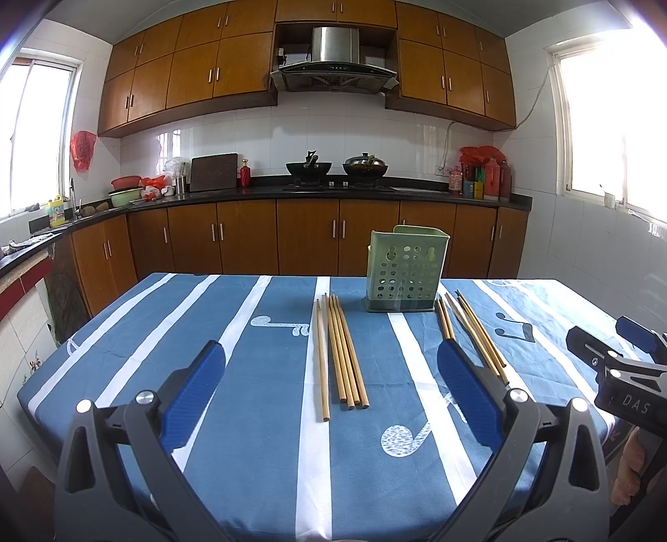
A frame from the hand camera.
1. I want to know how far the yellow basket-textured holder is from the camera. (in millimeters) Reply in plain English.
I don't see the yellow basket-textured holder anywhere in the frame.
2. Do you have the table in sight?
Yes
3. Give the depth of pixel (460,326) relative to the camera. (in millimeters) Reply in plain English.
From the viewpoint of this photo, pixel (460,326) is 397 millimeters away.
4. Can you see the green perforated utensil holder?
Yes
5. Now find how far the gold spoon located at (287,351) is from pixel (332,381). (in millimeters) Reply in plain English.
This photo doesn't show any gold spoon.
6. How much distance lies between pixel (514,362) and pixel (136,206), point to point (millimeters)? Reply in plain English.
The straight-line distance between pixel (514,362) and pixel (136,206) is 2126 millimeters.
